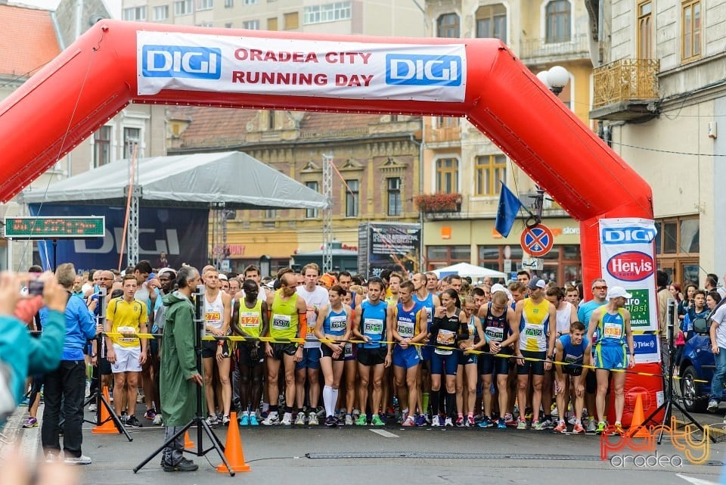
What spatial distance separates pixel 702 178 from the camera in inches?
931

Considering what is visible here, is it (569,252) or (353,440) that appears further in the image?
(569,252)

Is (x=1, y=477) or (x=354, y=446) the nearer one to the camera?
(x=1, y=477)

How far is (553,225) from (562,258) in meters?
1.35

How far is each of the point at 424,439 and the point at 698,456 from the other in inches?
118

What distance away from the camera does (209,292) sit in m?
13.9

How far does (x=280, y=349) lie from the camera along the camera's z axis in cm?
1402

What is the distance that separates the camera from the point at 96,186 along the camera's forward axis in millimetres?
28766

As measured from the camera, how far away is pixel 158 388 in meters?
14.6

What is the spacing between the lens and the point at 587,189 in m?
13.7

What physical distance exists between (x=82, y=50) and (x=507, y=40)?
35.8 meters

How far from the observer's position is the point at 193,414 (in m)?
10.4

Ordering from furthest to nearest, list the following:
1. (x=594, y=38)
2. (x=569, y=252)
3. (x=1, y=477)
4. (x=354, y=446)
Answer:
(x=569, y=252)
(x=594, y=38)
(x=354, y=446)
(x=1, y=477)

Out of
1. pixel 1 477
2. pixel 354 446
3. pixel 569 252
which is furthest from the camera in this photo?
pixel 569 252

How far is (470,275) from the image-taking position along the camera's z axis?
111 ft

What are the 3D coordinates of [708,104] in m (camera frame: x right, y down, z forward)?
(7.19, -2.88, 23.19)

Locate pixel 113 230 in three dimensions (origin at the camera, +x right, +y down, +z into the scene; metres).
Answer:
(-7.15, -0.35, 31.94)

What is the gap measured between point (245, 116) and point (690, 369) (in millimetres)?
47373

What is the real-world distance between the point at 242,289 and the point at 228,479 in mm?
4490

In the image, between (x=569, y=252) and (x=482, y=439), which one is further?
(x=569, y=252)

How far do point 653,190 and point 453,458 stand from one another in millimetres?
16033

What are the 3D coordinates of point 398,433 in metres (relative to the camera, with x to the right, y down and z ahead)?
(0.43, 2.28, 13.33)

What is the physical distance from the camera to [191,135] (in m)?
63.8
